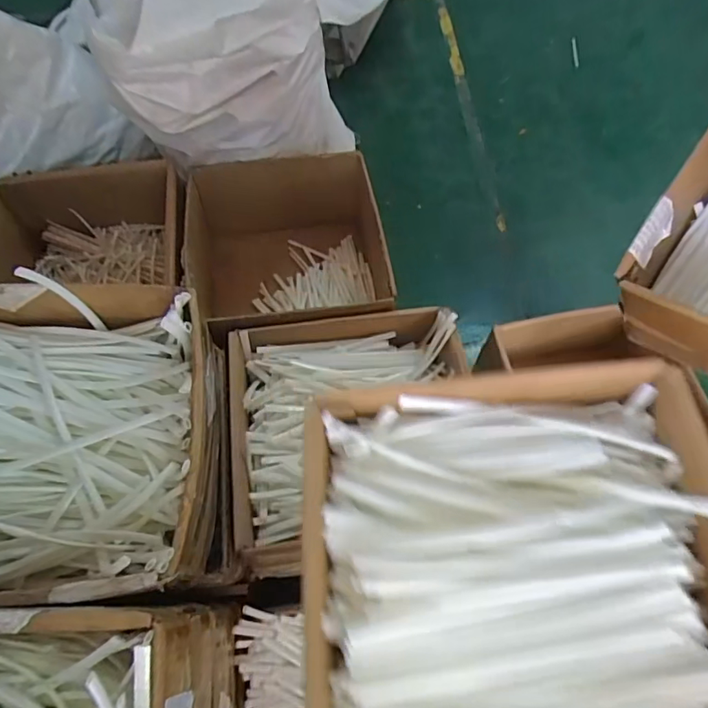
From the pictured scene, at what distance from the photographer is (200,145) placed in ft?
2.896

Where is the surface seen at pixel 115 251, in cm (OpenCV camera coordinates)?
(-43.0, -18.5, 93.1)

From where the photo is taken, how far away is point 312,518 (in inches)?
17.79

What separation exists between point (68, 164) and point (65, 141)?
0.048 metres

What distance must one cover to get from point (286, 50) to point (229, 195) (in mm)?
275

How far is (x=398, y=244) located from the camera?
1.250m

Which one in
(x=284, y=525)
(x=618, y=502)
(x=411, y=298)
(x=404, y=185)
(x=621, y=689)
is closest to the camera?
(x=621, y=689)

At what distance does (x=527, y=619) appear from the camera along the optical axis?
1.187ft

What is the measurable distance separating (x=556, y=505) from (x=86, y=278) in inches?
35.07

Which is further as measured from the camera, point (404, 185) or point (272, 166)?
point (404, 185)

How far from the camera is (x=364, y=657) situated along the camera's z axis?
1.198 feet

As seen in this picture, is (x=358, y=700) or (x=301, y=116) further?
(x=301, y=116)

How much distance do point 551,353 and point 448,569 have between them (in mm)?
774

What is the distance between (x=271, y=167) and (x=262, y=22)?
23.7 centimetres

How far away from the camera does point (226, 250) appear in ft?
3.586

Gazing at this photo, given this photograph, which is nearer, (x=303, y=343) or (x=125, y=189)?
(x=303, y=343)

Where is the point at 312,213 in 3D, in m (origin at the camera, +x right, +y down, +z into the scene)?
(-0.085, -0.285, 1.049)

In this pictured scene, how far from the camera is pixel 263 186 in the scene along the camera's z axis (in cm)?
97.9

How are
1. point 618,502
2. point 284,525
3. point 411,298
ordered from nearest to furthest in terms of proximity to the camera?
point 618,502
point 284,525
point 411,298

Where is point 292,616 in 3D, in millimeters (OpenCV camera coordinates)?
(-89, 376, 740)

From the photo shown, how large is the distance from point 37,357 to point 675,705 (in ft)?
2.183

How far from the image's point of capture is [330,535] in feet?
1.364

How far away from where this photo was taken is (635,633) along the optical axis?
34.8cm
